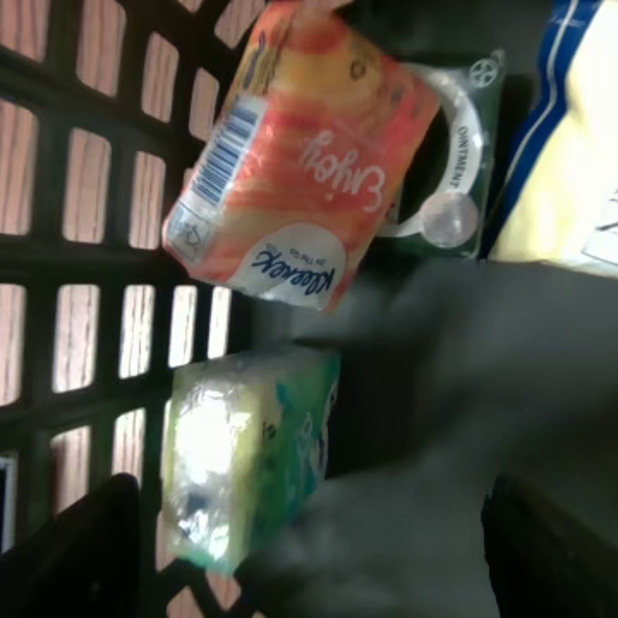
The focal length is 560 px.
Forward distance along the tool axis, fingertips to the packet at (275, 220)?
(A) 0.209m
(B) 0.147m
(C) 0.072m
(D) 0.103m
C

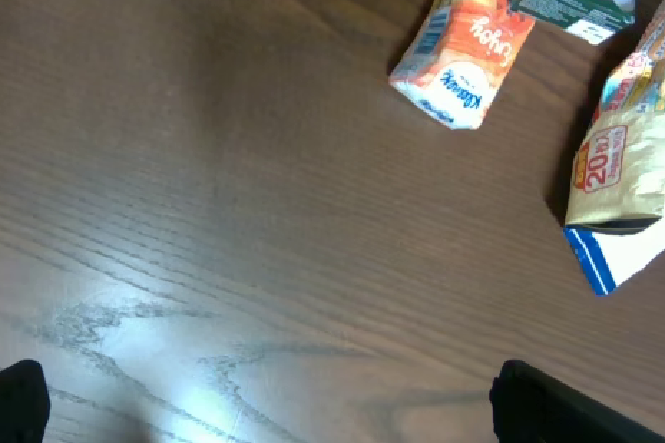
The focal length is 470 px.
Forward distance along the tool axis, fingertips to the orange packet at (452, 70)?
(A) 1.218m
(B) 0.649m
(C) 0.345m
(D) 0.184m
D

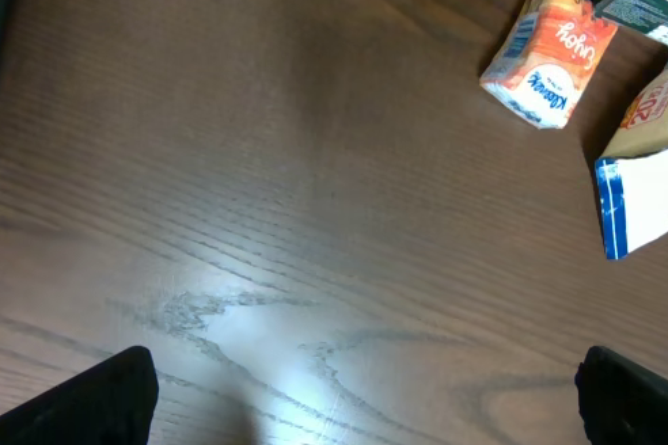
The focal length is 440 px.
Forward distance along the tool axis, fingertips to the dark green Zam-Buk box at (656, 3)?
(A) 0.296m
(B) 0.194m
B

